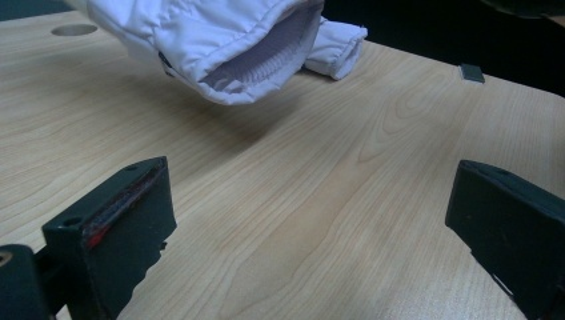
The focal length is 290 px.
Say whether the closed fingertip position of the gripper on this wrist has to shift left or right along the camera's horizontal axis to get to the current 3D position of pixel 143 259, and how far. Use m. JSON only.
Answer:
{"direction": "left", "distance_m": 0.045}

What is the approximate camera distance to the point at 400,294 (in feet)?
0.42

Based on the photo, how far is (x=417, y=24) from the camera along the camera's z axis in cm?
39.1

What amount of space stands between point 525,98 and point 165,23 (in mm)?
337

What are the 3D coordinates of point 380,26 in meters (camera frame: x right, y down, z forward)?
(0.144, -0.198, 0.424)

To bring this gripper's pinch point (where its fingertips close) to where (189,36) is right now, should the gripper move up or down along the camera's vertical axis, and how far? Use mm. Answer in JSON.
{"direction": "up", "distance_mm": 72}

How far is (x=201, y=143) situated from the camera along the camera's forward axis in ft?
0.67

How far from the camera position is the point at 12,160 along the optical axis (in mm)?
177

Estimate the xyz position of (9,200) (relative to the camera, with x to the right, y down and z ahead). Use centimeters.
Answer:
(-14.6, 2.2, 15.4)

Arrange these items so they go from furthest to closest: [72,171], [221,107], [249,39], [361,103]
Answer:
[361,103], [221,107], [72,171], [249,39]

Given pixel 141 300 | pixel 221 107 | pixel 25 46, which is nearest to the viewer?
pixel 141 300

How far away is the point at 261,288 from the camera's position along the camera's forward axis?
0.416 ft

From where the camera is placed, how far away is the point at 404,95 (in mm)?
281

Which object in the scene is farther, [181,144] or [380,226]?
[181,144]

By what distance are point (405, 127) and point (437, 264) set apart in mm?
126

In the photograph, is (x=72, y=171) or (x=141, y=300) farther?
(x=72, y=171)

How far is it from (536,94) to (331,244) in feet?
0.99

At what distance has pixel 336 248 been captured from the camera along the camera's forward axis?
14.5cm

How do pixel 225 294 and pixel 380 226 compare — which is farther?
pixel 380 226

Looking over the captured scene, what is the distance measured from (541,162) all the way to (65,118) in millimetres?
358

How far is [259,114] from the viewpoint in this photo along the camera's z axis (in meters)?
0.24

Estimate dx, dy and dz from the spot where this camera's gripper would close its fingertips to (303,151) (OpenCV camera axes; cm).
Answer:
(0.5, -1.4, 9.0)

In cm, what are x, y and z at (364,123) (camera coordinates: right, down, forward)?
(6.7, -3.0, 23.8)

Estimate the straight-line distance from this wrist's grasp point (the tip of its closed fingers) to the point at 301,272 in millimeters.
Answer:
49

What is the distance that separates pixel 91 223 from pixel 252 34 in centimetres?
12.4

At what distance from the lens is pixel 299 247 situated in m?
0.14

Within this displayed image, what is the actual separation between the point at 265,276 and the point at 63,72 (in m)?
0.28
